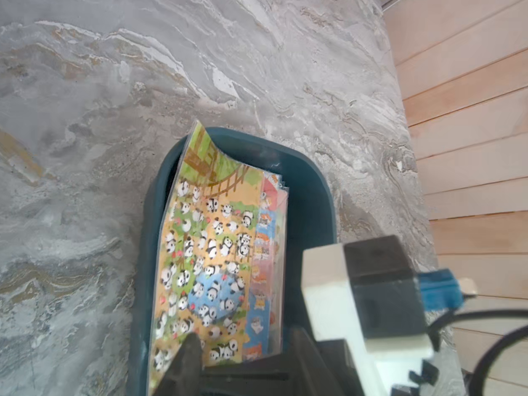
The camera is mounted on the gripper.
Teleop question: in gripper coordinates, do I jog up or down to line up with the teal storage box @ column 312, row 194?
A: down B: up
A
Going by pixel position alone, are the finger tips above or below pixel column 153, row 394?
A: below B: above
B
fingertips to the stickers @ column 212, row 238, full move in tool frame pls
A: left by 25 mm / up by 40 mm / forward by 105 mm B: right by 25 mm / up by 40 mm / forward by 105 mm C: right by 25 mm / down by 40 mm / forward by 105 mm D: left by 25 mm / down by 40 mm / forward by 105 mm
D
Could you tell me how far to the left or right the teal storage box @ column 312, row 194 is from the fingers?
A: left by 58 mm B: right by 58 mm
B
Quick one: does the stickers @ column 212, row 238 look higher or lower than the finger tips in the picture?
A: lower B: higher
B
